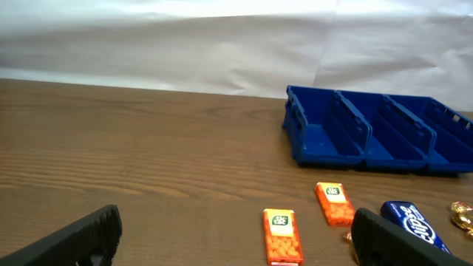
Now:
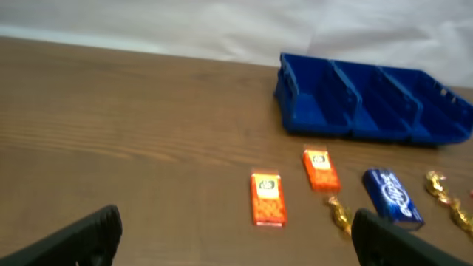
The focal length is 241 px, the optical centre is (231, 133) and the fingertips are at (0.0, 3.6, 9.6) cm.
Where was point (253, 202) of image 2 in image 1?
[267, 240]
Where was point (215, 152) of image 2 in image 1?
[225, 186]
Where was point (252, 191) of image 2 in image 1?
[265, 228]
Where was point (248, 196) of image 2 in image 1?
[261, 232]
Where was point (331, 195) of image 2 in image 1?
[349, 230]
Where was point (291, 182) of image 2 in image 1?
[305, 216]
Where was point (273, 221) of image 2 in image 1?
[288, 260]
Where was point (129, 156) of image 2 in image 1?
[140, 192]
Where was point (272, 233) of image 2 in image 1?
out of view
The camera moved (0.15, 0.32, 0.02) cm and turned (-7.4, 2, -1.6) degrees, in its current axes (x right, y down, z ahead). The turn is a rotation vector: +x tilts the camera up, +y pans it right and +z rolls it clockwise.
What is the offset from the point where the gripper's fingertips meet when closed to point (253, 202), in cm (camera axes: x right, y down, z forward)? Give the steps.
Same point in image 1: (267, 240)
Lens distortion: small
With the camera's turn undone = (267, 240) rotated by (7.4, -2, 1.6) degrees = (255, 205)
Disparity in y = 205 − 202 = 3 px, too small to triangulate
Depth by eye ≈ 27.9 cm
Right of the camera = (x − centre x) × depth ÷ focal length = (253 − 231) × 27.9 ÷ 241 = 2.5 cm
Down from the camera = (y − centre y) × depth ÷ focal length = (202 − 133) × 27.9 ÷ 241 = 8.0 cm
Offset = (right, down, depth) − fingertips = (2.5, 8.0, 27.9) − (0.0, 3.6, 9.6) = (2.5, 4.4, 18.3) cm
Between the fingers? no
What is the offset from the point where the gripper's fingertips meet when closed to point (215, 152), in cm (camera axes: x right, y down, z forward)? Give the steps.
Same point in image 1: (225, 186)
Lens distortion: small
With the camera's turn undone = (225, 186) rotated by (7.4, -2, 1.6) degrees = (216, 154)
Disparity in y = 154 − 152 = 2 px, too small to triangulate
Depth by eye ≈ 35.1 cm
Right of the camera = (x − centre x) × depth ÷ focal length = (215 − 231) × 35.1 ÷ 241 = -2.3 cm
Down from the camera = (y − centre y) × depth ÷ focal length = (152 − 133) × 35.1 ÷ 241 = 2.8 cm
Offset = (right, down, depth) − fingertips = (-2.3, 2.8, 35.1) − (0.0, 3.6, 9.6) = (-2.3, -0.8, 25.5) cm
Between the fingers? no
